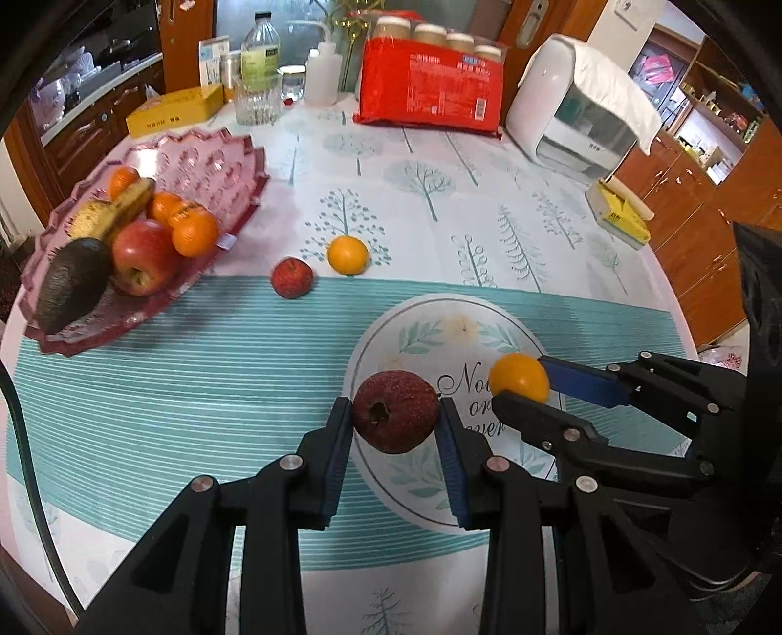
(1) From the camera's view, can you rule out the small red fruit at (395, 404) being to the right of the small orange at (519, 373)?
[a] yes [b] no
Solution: [a]
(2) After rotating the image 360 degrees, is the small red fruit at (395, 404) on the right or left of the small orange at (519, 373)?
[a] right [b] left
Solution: [b]
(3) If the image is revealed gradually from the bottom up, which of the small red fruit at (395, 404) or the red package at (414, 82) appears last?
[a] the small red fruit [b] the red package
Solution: [b]
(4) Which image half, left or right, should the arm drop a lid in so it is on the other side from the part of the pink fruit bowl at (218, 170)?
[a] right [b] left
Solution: [a]
